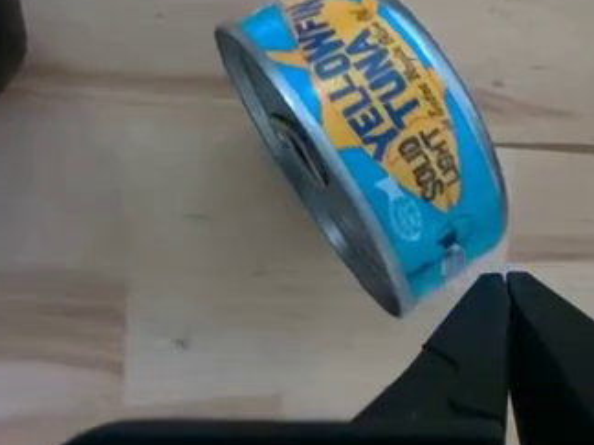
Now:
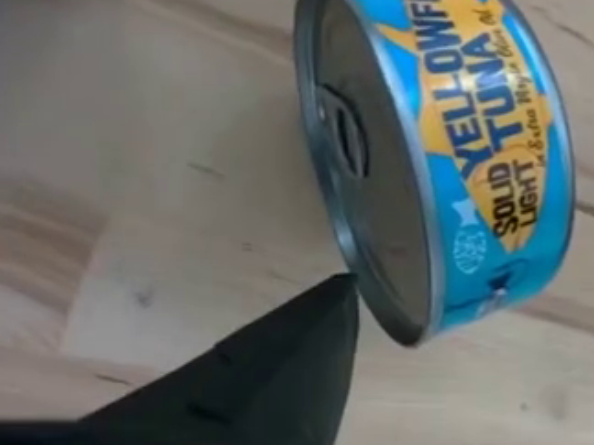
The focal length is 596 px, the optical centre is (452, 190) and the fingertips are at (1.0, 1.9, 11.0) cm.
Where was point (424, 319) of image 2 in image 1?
[396, 291]
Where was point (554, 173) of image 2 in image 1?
[462, 131]
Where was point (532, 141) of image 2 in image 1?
[432, 111]
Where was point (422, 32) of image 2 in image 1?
[308, 46]
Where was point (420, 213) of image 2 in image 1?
[350, 201]
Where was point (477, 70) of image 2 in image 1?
[364, 64]
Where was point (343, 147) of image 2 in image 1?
[304, 162]
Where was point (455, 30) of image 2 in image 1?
[337, 35]
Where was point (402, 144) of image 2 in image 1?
[316, 149]
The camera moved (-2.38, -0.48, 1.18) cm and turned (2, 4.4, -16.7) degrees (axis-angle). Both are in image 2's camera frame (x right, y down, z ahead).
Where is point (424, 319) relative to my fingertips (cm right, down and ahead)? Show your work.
Same point in image 1: (396, 291)
Lens distortion: small
With the camera's turn undone = (396, 291) rotated by (-2, -4.4, 16.7) degrees = (319, 286)
Shift in x = 319 − 424 = -105 px
Pixels from centre = 319 − 452 = -133 px
Depth = (focal length × move right − pixels from centre × move ahead) / shift = (596 × (-2.38) − (-133) × 1.18) / (-105) = (-1418.48 − (-156.94)) / (-105) = -1261.54 / (-105) = 12.0 cm
Right of the camera = (x − centre x) × depth / focal length = (424 − 452) × 12.0 / 596 = -0.6 cm
Down from the camera = (y − centre y) × depth / focal length = (319 − 190) × 12.0 / 596 = 2.6 cm
From the fingertips = (right, down, depth) − fingertips = (-0.6, 2.6, 12.0) − (1.0, 1.9, 11.0) = (-1.6, 0.7, 1.0) cm
Would closing now pinch that exact spot? maybe
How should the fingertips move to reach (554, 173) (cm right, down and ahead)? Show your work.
Same point in image 1: (462, 131)
Lens distortion: small
With the camera's turn undone = (462, 131) rotated by (-2, -4.4, 16.7) degrees = (430, 150)
Shift in x = 430 − 554 = -124 px
Pixels from centre = 430 − 452 = -22 px
Depth = (focal length × move right − pixels from centre × move ahead) / shift = (596 × (-2.38) − (-22) × 1.18) / (-124) = (-1418.48 − (-25.96)) / (-124) = -1392.52 / (-124) = 11.2 cm
Right of the camera = (x − centre x) × depth / focal length = (554 − 452) × 11.2 / 596 = 1.9 cm
Down from the camera = (y − centre y) × depth / focal length = (173 − 190) × 11.2 / 596 = -0.3 cm
From the fingertips = (right, down, depth) − fingertips = (1.9, -0.3, 11.2) − (1.0, 1.9, 11.0) = (0.9, -2.2, 0.2) cm
Would closing now pinch that exact spot? no
